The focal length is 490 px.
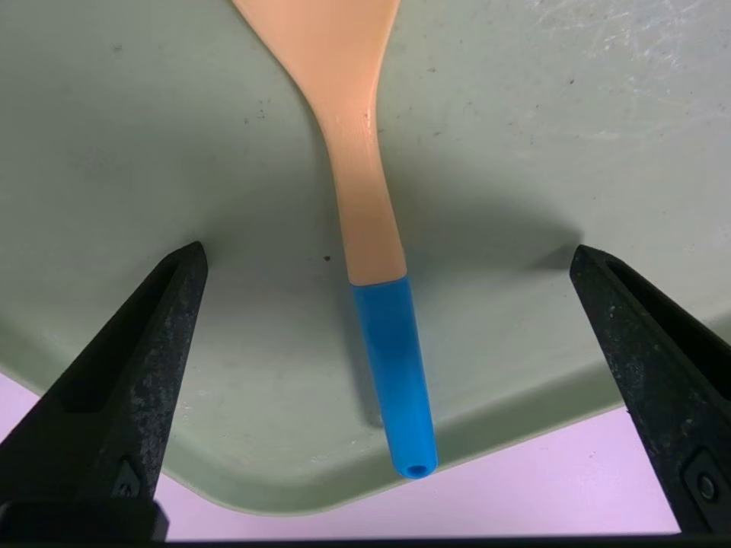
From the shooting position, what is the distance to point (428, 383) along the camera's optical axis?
0.153 metres

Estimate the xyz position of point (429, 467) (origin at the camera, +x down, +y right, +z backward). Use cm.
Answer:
(5.8, 1.9, -14.8)

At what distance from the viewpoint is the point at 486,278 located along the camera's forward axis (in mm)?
129

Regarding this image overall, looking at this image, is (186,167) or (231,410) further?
(231,410)

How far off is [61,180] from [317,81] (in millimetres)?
61

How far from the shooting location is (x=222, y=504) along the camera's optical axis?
6.83 inches

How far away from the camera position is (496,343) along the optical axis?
14.4 cm

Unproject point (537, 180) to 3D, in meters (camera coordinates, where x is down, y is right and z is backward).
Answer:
(-0.021, 0.039, -0.113)

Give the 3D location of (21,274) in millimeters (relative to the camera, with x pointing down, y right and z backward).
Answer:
(0, -86, -120)

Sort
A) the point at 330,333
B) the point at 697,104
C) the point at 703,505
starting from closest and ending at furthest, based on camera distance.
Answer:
the point at 703,505
the point at 697,104
the point at 330,333

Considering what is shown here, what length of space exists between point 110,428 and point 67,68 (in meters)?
0.069

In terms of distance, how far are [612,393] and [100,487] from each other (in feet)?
0.466

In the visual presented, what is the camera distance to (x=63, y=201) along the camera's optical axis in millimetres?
109

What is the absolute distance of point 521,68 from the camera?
9.8cm

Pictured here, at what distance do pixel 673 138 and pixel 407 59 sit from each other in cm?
6.2

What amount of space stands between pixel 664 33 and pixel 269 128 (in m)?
0.080

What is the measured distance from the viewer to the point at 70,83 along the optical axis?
94mm

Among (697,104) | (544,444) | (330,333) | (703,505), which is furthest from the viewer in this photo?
(544,444)

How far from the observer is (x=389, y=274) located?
0.112m

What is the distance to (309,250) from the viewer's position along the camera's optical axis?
0.396 ft

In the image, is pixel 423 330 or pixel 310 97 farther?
pixel 423 330

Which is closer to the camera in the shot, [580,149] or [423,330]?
[580,149]

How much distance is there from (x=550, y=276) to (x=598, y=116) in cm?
4.3
